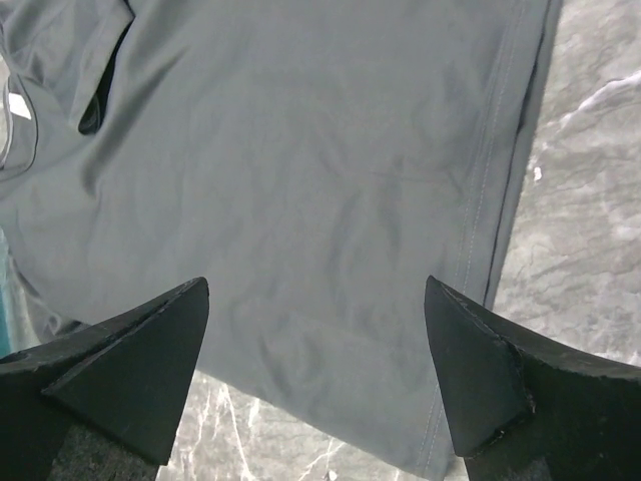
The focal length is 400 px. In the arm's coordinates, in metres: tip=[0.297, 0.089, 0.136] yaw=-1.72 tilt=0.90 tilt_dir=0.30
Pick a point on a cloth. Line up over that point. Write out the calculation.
Cloth: at (316, 155)
Going straight down, the gripper lands at: (414, 252)
Gap right in the picture ≈ -0.072 m
Gap up in the picture ≈ 0.066 m
Picture right, in the arm's axes = (cos(yaw), sin(yaw)) = (cos(-1.72), sin(-1.72)) = (-0.149, -0.989)
Picture up, in the arm's axes = (-sin(yaw), cos(yaw)) = (0.989, -0.149)
Move = gap right × picture right + gap up × picture up = -0.072 × (-0.149, -0.989) + 0.066 × (0.989, -0.149) = (0.076, 0.061) m
Target = tip + move = (0.297, 0.089) + (0.076, 0.061) = (0.373, 0.150) m
Distance to move = √(0.076² + 0.061²) = 0.097 m
Lined up to begin with (within 0.02 m)? 0.097 ≥ 0.02, so no
